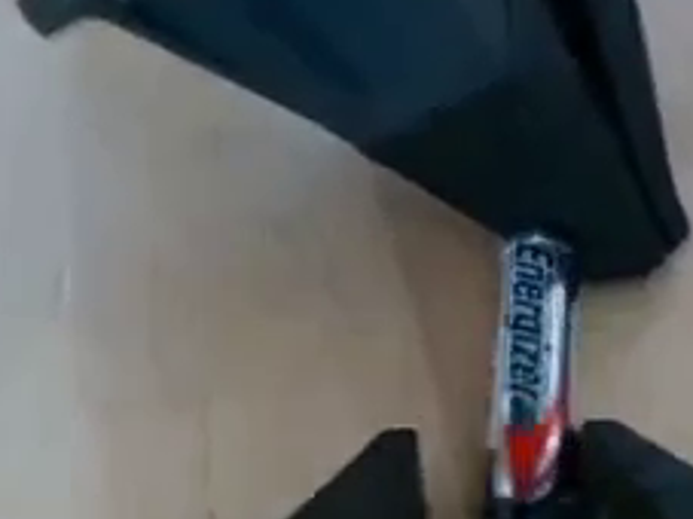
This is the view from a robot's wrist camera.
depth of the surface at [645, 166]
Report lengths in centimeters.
About 11.7 cm
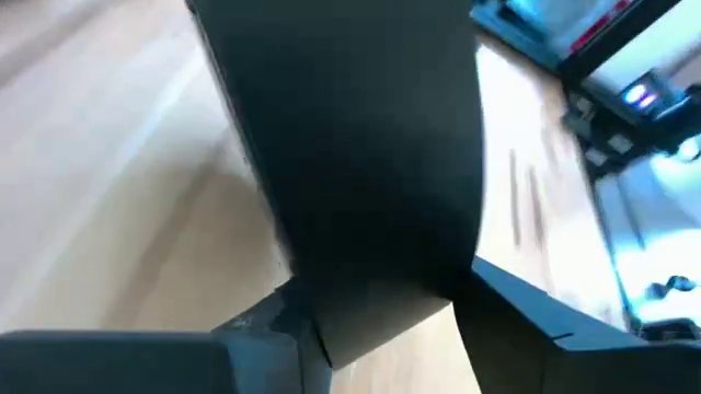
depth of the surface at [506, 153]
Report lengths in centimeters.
About 39.3 cm
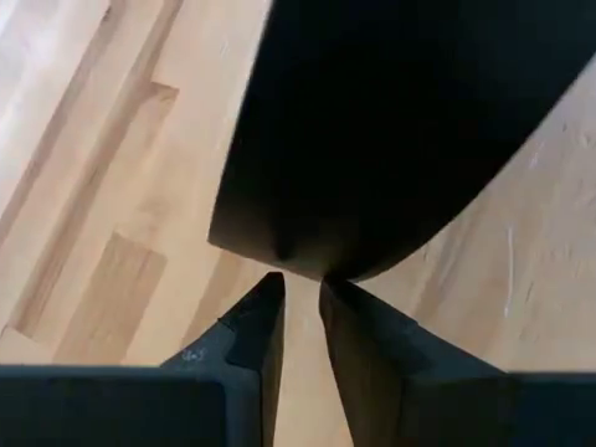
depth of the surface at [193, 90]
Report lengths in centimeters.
About 24.7 cm
